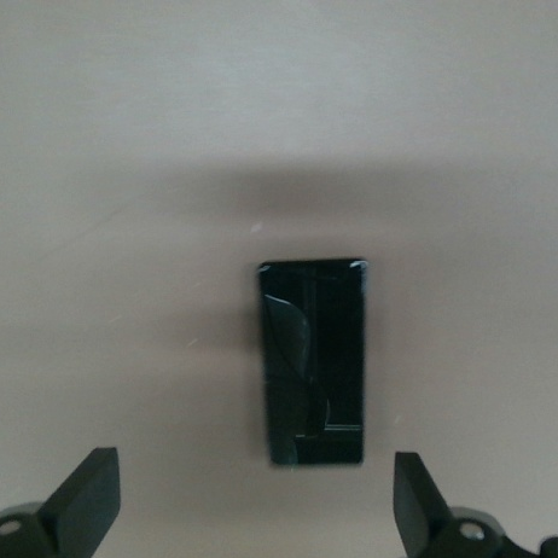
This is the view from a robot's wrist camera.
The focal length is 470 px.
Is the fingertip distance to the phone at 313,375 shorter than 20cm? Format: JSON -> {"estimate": true}
